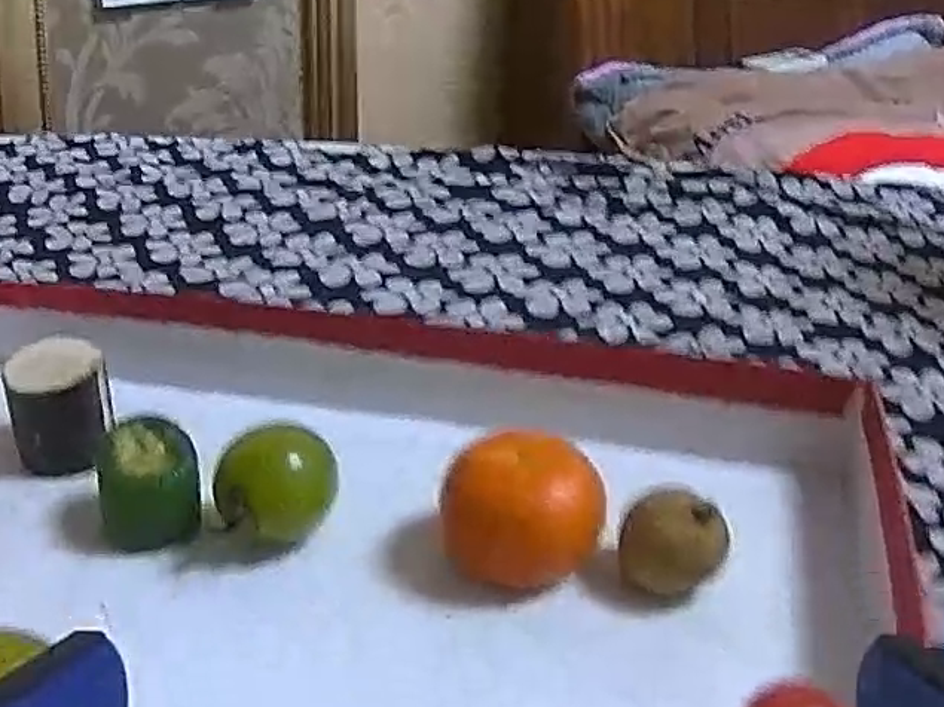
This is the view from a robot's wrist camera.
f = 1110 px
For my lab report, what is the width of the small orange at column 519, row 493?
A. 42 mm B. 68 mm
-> A
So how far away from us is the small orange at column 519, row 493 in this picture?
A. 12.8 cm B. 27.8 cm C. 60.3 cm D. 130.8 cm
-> B
